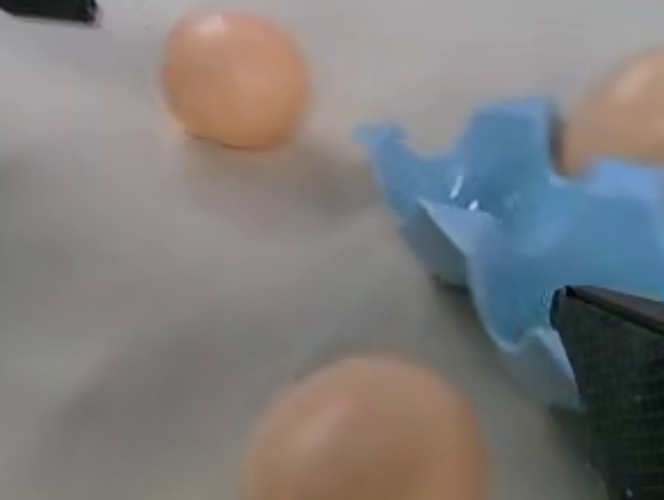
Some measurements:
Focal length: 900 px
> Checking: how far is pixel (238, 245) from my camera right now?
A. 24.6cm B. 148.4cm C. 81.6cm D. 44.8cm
A.
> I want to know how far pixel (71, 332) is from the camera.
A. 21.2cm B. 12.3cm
A.
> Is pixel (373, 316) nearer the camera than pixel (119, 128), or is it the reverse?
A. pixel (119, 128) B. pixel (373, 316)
B.
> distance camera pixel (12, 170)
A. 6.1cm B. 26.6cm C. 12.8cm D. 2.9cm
B.
